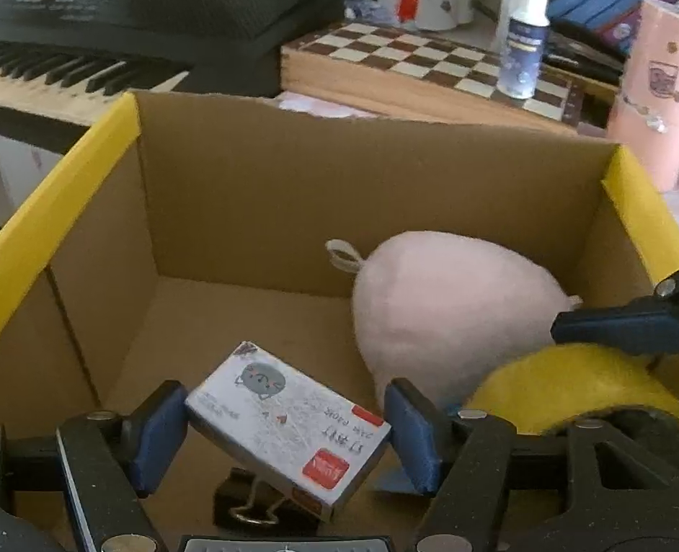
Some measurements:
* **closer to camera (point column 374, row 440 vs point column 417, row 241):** point column 374, row 440
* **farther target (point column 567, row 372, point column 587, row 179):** point column 587, row 179
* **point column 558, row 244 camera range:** 253 mm
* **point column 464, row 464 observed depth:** 85 mm
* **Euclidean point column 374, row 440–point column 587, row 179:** 167 mm
